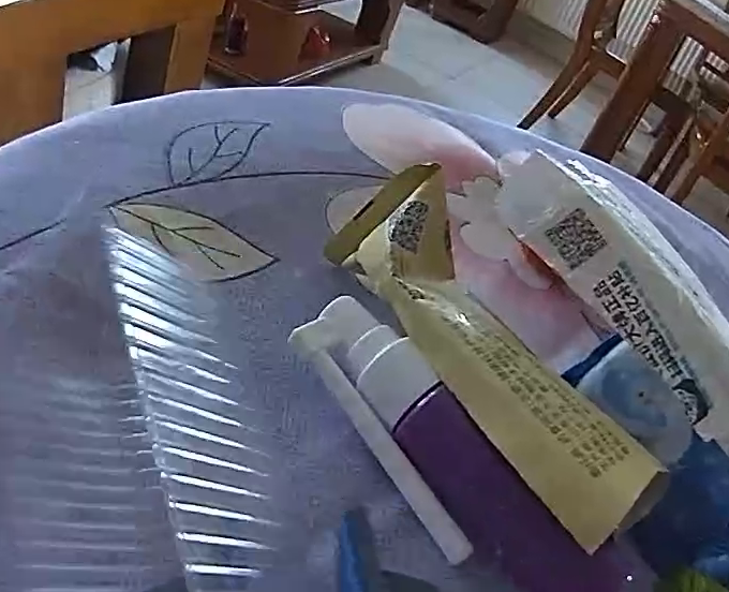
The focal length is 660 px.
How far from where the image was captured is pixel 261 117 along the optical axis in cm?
27.2

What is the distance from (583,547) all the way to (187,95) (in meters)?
0.23

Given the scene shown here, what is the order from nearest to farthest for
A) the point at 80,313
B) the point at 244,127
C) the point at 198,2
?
the point at 80,313, the point at 244,127, the point at 198,2

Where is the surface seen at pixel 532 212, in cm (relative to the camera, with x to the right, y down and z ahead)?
(4.8, -2.4, 18.5)

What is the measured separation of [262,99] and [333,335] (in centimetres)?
14.1

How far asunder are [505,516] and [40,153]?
188 mm

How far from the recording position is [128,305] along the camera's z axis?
17.7 centimetres

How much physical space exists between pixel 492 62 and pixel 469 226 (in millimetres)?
2847

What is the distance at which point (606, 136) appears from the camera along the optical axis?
2012mm

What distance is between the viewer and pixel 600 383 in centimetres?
19.1

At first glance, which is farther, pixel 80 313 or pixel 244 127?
pixel 244 127

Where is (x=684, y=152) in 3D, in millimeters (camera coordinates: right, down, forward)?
(1009, -467, 1881)

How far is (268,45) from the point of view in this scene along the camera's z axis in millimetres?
1736

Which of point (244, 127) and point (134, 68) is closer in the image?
point (244, 127)

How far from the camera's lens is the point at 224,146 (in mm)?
248

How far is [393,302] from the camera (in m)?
0.19

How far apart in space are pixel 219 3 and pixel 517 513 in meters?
1.07

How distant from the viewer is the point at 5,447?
0.13 meters

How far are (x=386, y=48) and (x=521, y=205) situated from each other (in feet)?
7.85

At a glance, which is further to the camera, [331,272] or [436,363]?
[331,272]

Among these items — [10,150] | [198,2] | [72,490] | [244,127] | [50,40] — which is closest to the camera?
[72,490]

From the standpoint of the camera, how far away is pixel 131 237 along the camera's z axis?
19.6 cm

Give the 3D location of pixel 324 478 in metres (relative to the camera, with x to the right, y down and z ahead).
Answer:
(-0.010, 0.046, 0.162)
